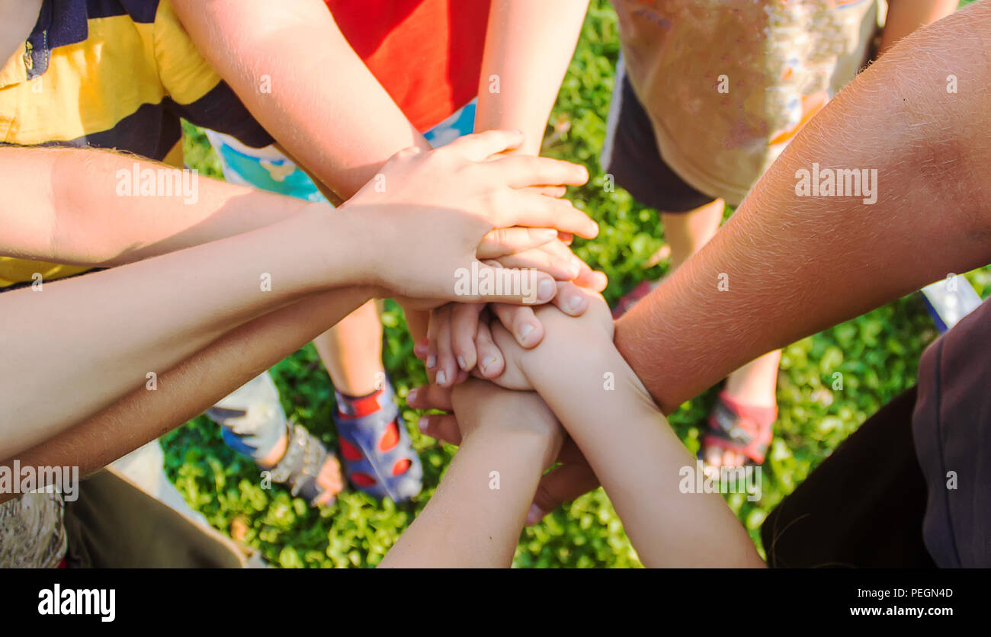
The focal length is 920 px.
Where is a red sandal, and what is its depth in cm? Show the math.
Position in the image: (739, 428)
Endpoints: (709, 423), (773, 434)
Span in the image = √((773 - 709)² + (434 - 423)²) = 65 px
True span ≈ 8.1 cm
Depth = focal length × true span / span in the image = 920 × 8.1 / 65 = 114.6 cm
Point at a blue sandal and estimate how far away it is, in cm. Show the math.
Position in the image: (377, 447)
Endpoints: (356, 398), (402, 501)
Span in the image = √((402 - 356)² + (501 - 398)²) = 113 px
True span ≈ 13.9 cm
Depth = focal length × true span / span in the image = 920 × 13.9 / 113 = 113.2 cm
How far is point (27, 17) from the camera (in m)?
0.716
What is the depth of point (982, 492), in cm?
64.5
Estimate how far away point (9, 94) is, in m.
0.725
